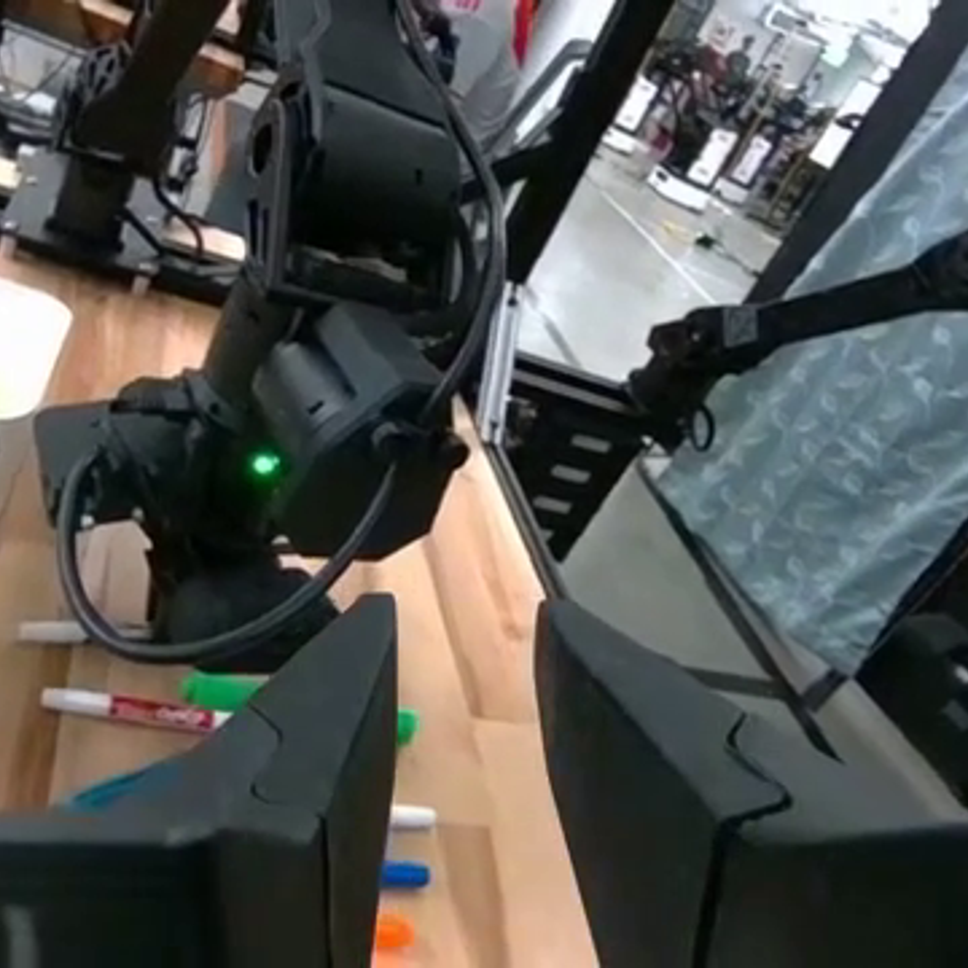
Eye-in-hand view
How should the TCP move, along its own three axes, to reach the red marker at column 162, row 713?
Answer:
In the end effector's own frame, reaching the red marker at column 162, row 713 takes a move of 12.4 cm left, 18.2 cm down and 25.0 cm forward.
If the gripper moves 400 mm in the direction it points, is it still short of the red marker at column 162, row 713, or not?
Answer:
No
